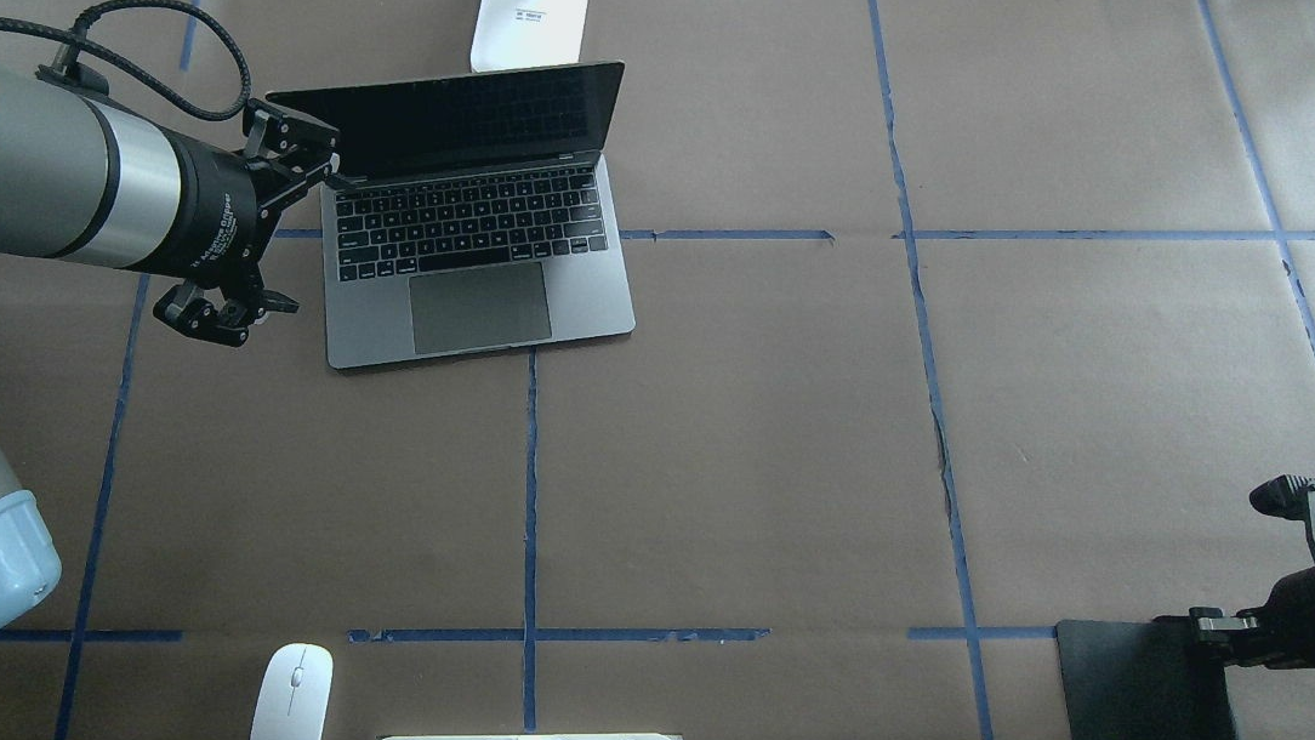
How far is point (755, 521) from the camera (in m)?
0.792
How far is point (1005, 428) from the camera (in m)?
0.824
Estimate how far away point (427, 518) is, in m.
0.793
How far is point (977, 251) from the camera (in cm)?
89.4
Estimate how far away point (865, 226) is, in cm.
90.2
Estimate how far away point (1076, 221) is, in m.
0.905
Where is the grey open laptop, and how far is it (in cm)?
(460, 212), 89.5 cm
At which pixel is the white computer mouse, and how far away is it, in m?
(291, 713), 0.706 m
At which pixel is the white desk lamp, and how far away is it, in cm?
(531, 9), 97.0 cm
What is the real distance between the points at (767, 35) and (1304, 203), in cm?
60.5
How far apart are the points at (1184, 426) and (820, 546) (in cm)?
38.4
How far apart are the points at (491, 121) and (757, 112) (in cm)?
29.9
